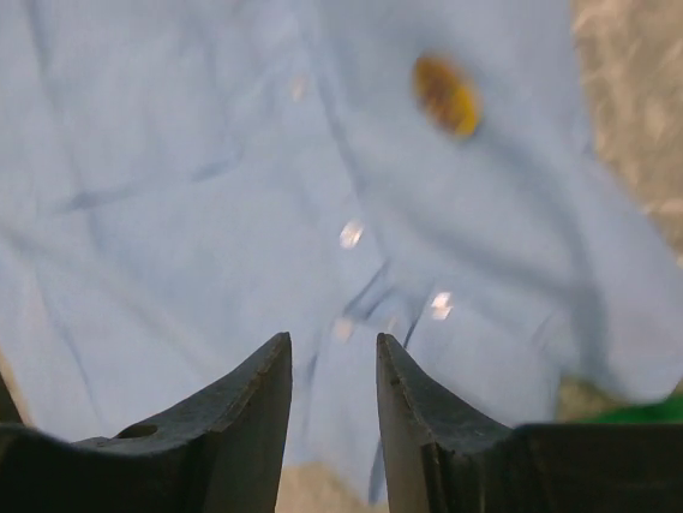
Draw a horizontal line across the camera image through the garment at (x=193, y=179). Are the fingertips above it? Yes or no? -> No.
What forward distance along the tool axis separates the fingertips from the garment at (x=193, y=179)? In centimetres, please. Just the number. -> 14.0
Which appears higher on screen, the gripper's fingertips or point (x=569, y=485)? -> The gripper's fingertips.
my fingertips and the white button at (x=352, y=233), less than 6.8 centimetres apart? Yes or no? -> No.
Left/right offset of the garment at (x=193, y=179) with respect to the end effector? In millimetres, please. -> 85 left
